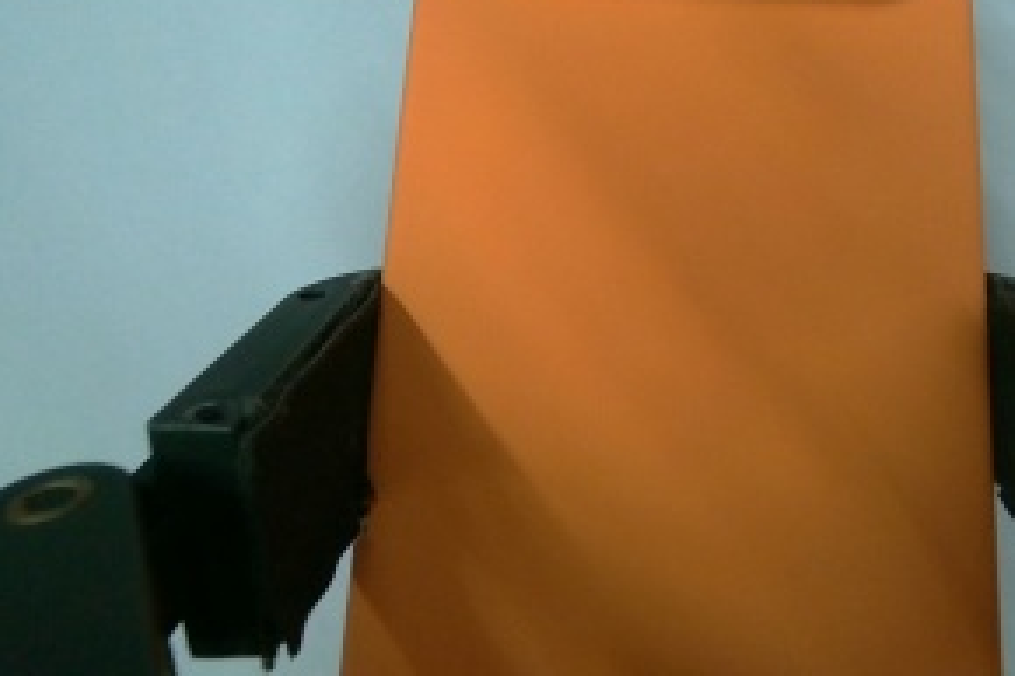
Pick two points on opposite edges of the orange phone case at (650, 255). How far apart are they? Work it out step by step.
Physical size ≈ 6.5 cm
Opposite edges: (390, 255), (981, 255)
Apparent size = 981 - 390 = 591 px
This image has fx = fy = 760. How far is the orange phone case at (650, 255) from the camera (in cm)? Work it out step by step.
Depth = focal length · physical size / apparent size = 760 · 6.5 / 591 = 8.4 cm
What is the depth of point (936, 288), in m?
0.082
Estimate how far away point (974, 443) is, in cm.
7.9
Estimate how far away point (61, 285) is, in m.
0.154
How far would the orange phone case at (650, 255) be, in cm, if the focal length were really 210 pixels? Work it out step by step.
Depth = focal length · physical size / apparent size = 210 · 6.5 / 591 = 2.3 cm
